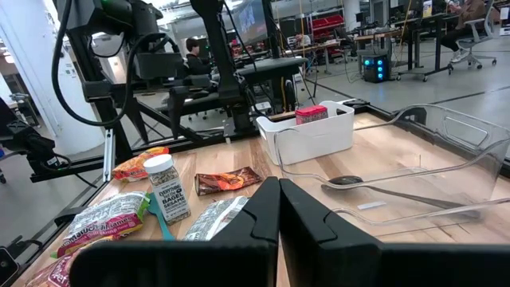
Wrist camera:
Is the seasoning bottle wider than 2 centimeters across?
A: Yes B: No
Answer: A
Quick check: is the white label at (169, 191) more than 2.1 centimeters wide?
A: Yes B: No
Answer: A
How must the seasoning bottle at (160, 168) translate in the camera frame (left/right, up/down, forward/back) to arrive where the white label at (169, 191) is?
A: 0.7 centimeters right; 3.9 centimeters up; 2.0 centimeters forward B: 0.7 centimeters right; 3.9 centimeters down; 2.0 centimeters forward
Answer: B
